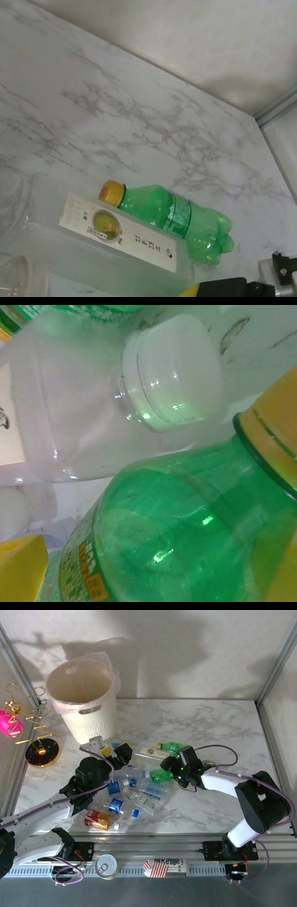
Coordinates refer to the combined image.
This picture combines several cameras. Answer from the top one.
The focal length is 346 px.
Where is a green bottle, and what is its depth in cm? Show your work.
Position in the image: (184, 218)
Opposite edges: (132, 187), (230, 251)
Size in pixels = sqrt((230 - 132)^2 + (251 - 187)^2) = 117 px
True size: about 13.3 cm
Depth = focal length * true size / size in pixels = 346 * 13.3 / 117 = 39.3 cm
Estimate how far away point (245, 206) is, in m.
0.582
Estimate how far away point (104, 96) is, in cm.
50.5
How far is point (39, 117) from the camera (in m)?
0.397
